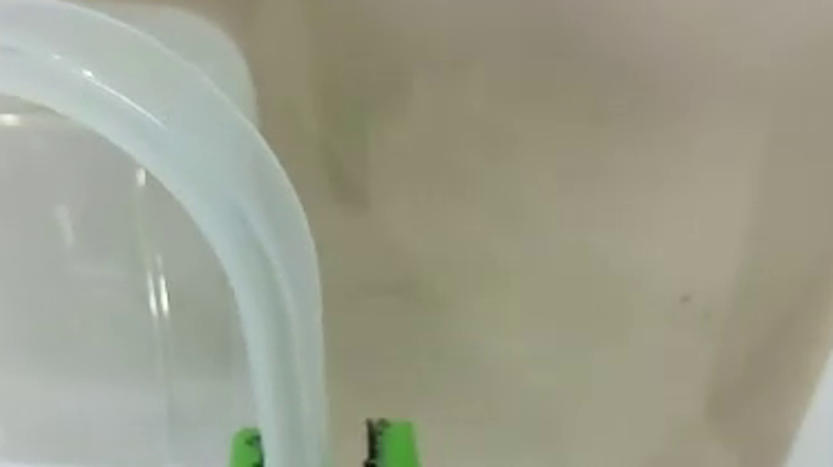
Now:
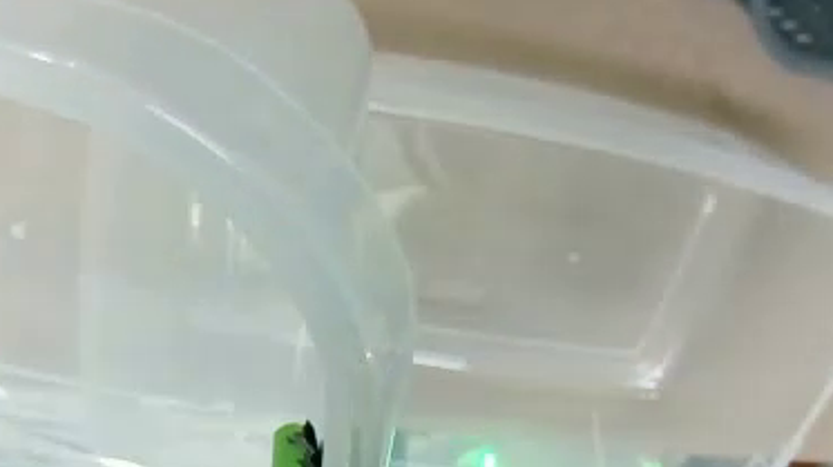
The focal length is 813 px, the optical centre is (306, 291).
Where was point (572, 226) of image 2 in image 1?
out of view
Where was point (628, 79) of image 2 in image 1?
out of view
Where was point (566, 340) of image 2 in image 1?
out of view
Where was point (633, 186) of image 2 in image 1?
out of view
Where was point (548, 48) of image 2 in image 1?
out of view
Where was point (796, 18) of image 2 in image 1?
out of view
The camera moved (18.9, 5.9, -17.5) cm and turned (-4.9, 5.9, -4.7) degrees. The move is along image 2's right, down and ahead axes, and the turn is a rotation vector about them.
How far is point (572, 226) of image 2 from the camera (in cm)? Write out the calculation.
Same point in image 1: out of view, so can't triangulate
Estimated depth ~ 38.4 cm
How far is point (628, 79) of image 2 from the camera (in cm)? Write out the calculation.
Same point in image 1: out of view, so can't triangulate
Estimated depth ~ 33.8 cm
